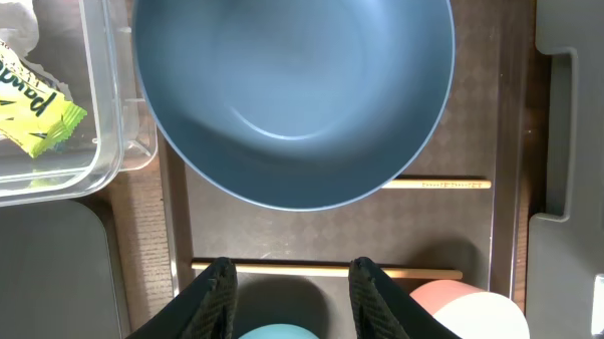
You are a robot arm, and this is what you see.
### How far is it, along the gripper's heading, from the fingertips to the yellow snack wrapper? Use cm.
10.2cm

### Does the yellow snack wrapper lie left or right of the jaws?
left

